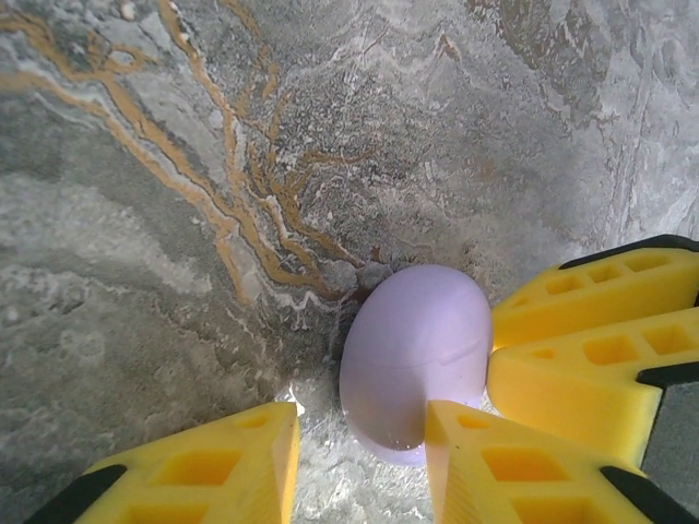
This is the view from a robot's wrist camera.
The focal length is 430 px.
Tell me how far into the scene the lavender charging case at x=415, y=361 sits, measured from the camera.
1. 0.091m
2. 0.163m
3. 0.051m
1
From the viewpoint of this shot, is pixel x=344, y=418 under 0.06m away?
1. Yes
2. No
2
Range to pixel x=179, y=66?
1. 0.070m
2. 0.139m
1
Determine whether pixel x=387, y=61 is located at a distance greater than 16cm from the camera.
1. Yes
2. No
2
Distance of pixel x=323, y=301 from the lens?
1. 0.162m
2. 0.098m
2
